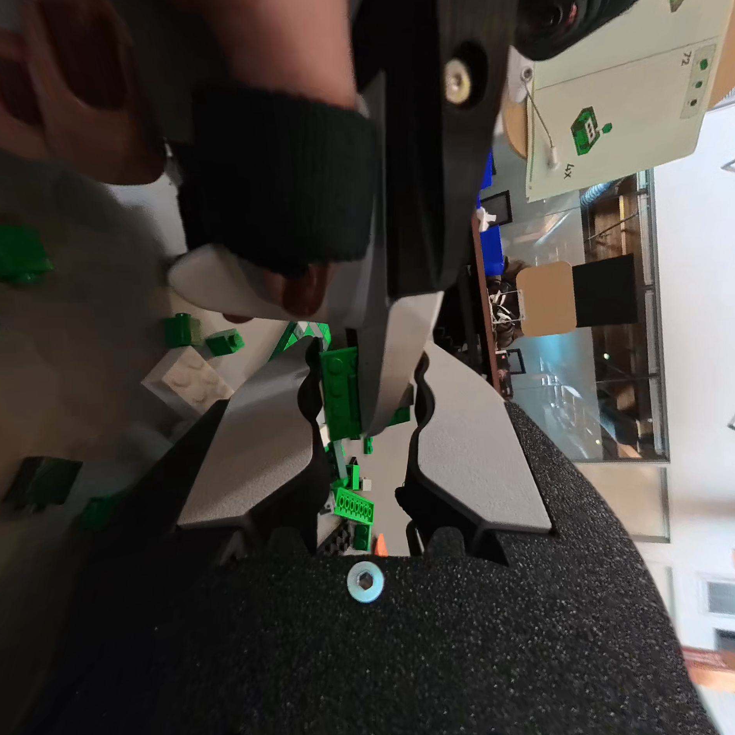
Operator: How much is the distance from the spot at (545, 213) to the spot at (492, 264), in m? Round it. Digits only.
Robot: 2.25
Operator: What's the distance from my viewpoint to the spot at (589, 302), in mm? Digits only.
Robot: 1413
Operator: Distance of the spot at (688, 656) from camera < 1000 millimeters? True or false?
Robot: false
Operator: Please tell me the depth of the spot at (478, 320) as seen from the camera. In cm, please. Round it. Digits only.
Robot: 169
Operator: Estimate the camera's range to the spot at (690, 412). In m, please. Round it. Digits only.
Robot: 3.17
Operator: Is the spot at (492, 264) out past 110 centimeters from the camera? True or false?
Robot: true
